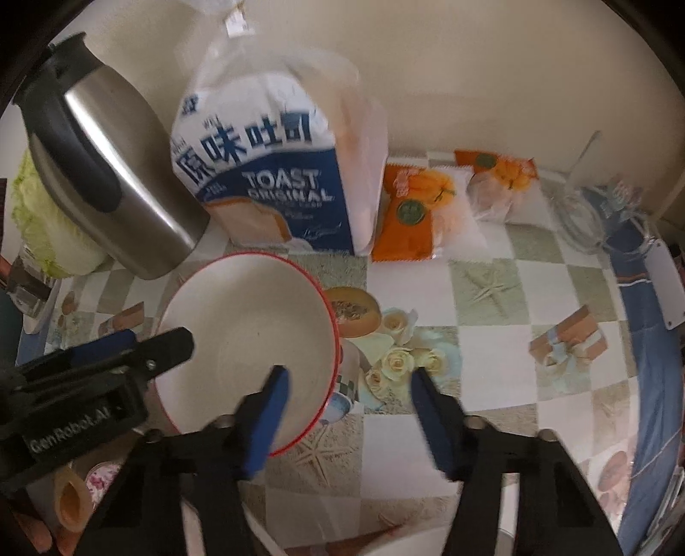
### What is the depth value of the checked tablecloth seen at (484, 294)? Report lengths in mm. Number only.
188

### Camera-to-surface at (342, 483) range? Report lengths in mm. Number only.
145

### i need the depth for the checked counter seen at (492, 410)
Report lengths in mm. Number only.
154

